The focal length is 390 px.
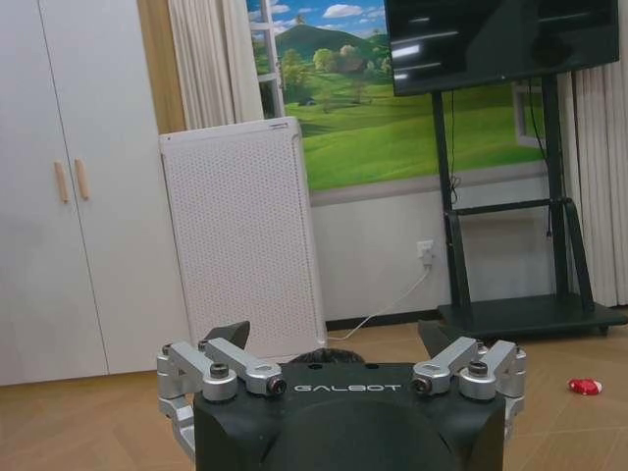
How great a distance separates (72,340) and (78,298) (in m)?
0.19

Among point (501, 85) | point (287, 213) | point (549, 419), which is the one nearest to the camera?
point (549, 419)

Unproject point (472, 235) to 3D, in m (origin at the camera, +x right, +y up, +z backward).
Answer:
(0.825, 0.036, -2.035)

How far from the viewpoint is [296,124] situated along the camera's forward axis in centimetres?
150.0

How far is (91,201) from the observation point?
1.61 m

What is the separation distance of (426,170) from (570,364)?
1.08 metres

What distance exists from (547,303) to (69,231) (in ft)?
7.26

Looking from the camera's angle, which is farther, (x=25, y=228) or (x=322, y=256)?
(x=322, y=256)

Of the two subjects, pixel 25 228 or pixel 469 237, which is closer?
pixel 25 228

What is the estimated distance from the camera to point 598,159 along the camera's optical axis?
71.38 inches

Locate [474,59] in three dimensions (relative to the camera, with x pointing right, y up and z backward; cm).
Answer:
(70.2, 80.9, -170.2)

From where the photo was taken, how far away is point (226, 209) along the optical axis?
5.068ft

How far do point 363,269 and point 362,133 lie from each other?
0.71 meters

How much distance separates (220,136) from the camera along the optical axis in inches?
59.56

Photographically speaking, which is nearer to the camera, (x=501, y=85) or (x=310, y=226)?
(x=310, y=226)

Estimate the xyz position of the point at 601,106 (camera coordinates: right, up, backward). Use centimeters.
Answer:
(132.9, 63.2, -178.8)

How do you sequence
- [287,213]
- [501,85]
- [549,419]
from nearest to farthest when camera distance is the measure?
[549,419] < [287,213] < [501,85]

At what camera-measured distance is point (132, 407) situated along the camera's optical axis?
4.990 feet

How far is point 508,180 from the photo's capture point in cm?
198.9

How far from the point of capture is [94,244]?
163.0cm

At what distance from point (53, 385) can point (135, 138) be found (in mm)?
1210

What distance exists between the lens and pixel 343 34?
1.95m

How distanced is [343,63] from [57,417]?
2031mm
